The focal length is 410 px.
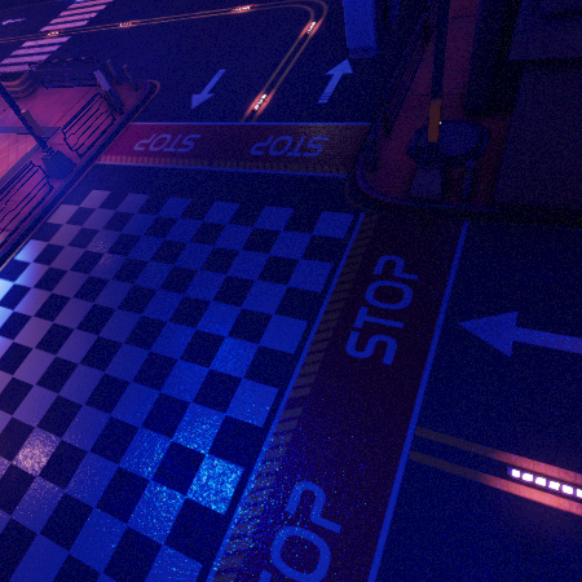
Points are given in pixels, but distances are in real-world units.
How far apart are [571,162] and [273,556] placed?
382 inches

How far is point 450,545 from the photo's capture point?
21.3 ft

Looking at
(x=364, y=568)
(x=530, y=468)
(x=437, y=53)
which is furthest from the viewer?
(x=437, y=53)

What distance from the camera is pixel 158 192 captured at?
47.6 feet

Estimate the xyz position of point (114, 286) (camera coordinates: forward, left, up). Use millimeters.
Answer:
(12018, 5241, 99)

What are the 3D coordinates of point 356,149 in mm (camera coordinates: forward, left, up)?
(13542, -1984, 4322)

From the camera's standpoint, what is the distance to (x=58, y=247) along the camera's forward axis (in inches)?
543

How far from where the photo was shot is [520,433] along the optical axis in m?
7.40

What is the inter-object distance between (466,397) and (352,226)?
5.40 metres

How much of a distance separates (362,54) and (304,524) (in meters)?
7.10

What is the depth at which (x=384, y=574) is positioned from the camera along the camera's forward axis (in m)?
6.40

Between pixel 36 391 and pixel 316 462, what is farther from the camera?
pixel 36 391

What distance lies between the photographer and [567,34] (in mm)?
7370

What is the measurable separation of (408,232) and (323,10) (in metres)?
14.8

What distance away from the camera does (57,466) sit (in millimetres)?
8718

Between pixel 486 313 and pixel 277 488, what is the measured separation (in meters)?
5.66

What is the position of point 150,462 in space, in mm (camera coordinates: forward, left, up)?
(8355, 3007, -3676)

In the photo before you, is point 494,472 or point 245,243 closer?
point 494,472

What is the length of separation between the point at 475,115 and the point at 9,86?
22.7 metres

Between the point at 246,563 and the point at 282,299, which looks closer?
the point at 246,563

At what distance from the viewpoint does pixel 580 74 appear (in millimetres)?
7967

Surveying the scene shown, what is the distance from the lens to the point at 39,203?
604 inches

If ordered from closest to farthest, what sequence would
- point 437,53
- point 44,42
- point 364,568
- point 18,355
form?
point 364,568
point 437,53
point 18,355
point 44,42
